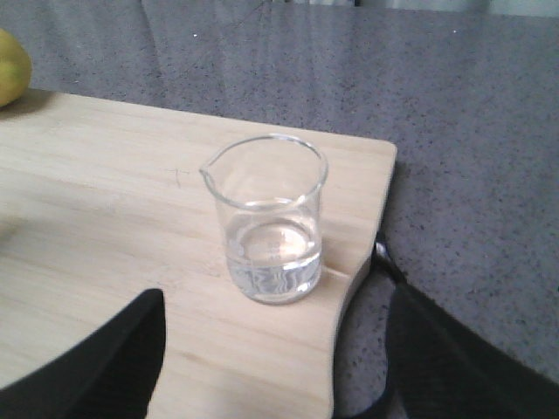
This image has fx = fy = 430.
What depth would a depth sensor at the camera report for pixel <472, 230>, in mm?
241
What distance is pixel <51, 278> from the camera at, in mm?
207
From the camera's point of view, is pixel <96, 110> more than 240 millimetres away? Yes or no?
yes
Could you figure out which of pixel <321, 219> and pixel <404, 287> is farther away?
pixel <321, 219>
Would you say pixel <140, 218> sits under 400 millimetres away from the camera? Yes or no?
yes
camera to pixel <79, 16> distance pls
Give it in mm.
570
